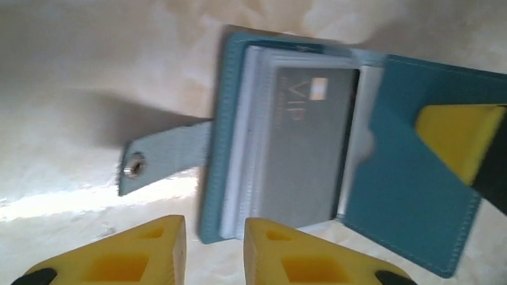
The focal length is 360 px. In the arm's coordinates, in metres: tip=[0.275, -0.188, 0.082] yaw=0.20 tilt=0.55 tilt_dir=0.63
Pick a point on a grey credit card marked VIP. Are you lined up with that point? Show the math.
Grey credit card marked VIP: pixel (313, 99)
Where the gripper would land: (142, 155)
Offset right in the picture ≈ 0.083 m
Offset up in the picture ≈ 0.018 m
Picture right, in the arm's axes = (cos(yaw), sin(yaw)) = (cos(0.20), sin(0.20)) = (0.980, 0.199)
Picture up, in the arm's axes = (-sin(yaw), cos(yaw)) = (-0.199, 0.980)
Move = offset right × picture right + offset up × picture up = 0.083 × (0.980, 0.199) + 0.018 × (-0.199, 0.980) = (0.078, 0.034) m
New position = tip + move = (0.275, -0.188) + (0.078, 0.034) = (0.353, -0.154) m
Distance to move = √(0.078² + 0.034²) = 0.085 m
Lined up (within 0.02 m)? 0.085 ≥ 0.02, so no
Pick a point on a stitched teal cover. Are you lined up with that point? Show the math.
Stitched teal cover: pixel (410, 204)
Where the gripper would land: (142, 155)
Offset right in the picture ≈ 0.129 m
Offset up in the picture ≈ -0.037 m
Picture right, in the arm's axes = (cos(yaw), sin(yaw)) = (cos(0.20), sin(0.20)) = (0.980, 0.199)
Picture up, in the arm's axes = (-sin(yaw), cos(yaw)) = (-0.199, 0.980)
Move = offset right × picture right + offset up × picture up = 0.129 × (0.980, 0.199) + (-0.037) × (-0.199, 0.980) = (0.134, -0.011) m
New position = tip + move = (0.275, -0.188) + (0.134, -0.011) = (0.409, -0.199) m
Distance to move = √(0.134² + (-0.011)²) = 0.134 m
Lined up (within 0.02 m)? 0.134 ≥ 0.02, so no
